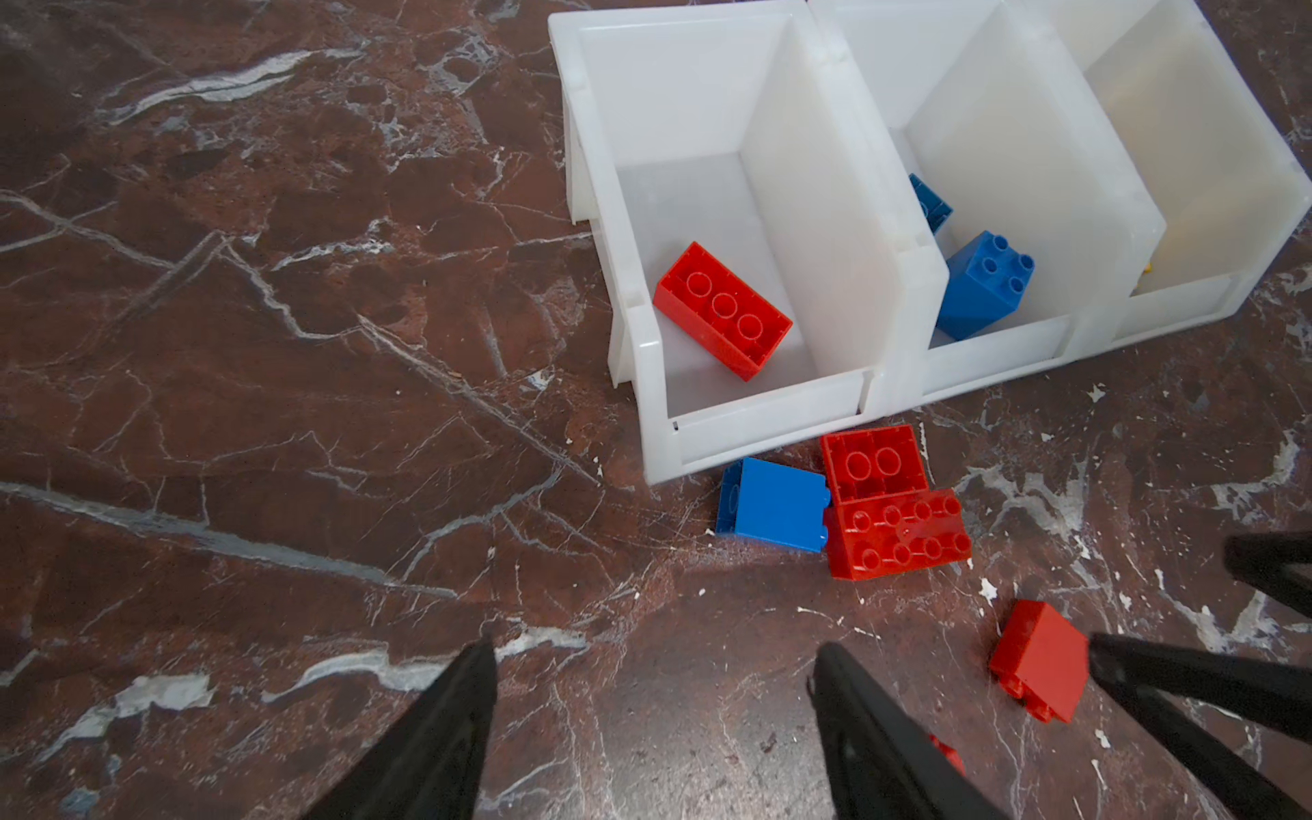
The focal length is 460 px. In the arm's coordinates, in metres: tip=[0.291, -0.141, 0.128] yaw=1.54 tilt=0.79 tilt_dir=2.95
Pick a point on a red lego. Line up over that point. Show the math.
Red lego: pixel (708, 300)
Spot straight below the gripper: (608, 615)
Error right in the image: about 0.047 m
Error up in the image: about 0.141 m
Image right, in the arm's axes = (cos(yaw), sin(yaw)) = (cos(1.54), sin(1.54)) = (0.031, 1.000)
Image up, in the arm's axes = (-sin(yaw), cos(yaw)) = (-1.000, 0.031)
Move = error right * image right + error up * image up = 0.047 * (0.031, 1.000) + 0.141 * (-1.000, 0.031) = (-0.140, 0.051) m
Target = tip + move = (0.291, -0.141) + (-0.140, 0.051) = (0.151, -0.090) m
Length of the move = sqrt((-0.140)^2 + 0.051^2) = 0.149 m
Already lined up (within 0.02 m)? 0.149 >= 0.02, so no
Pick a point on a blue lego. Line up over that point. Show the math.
Blue lego: pixel (772, 497)
Spot straight below the gripper: (608, 615)
Error right in the image: about 0.068 m
Error up in the image: about 0.045 m
Image right, in the arm's axes = (cos(yaw), sin(yaw)) = (cos(1.54), sin(1.54)) = (0.031, 1.000)
Image up, in the arm's axes = (-sin(yaw), cos(yaw)) = (-1.000, 0.031)
Move = error right * image right + error up * image up = 0.068 * (0.031, 1.000) + 0.045 * (-1.000, 0.031) = (-0.043, 0.069) m
Target = tip + move = (0.291, -0.141) + (-0.043, 0.069) = (0.248, -0.072) m
Length of the move = sqrt((-0.043)^2 + 0.069^2) = 0.081 m
Already lined up (within 0.02 m)? 0.081 >= 0.02, so no
